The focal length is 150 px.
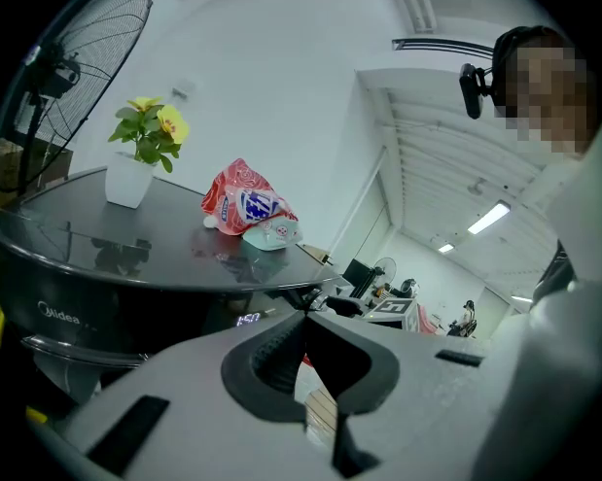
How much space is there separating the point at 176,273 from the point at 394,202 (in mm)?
4029

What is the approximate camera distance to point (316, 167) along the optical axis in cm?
115.0

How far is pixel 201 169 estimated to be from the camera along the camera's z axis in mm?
641

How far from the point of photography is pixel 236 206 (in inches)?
10.23

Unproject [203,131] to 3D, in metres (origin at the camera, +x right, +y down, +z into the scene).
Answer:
(-0.483, -0.542, 0.551)

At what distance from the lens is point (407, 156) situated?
73.22 inches

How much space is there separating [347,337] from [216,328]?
0.148 meters

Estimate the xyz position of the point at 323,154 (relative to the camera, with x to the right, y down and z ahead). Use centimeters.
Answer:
(18.8, -72.3, 112.8)

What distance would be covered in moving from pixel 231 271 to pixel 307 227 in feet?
4.253

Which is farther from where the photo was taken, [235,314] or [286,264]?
[286,264]

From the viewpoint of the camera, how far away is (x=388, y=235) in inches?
171.83

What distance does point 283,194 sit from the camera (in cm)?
107.0

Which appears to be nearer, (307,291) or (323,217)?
(307,291)

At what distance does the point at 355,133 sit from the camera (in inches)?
49.03

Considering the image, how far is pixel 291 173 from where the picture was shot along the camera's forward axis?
3.355ft

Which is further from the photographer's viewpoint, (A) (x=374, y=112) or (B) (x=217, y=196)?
(A) (x=374, y=112)

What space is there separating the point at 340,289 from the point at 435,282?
444.9cm
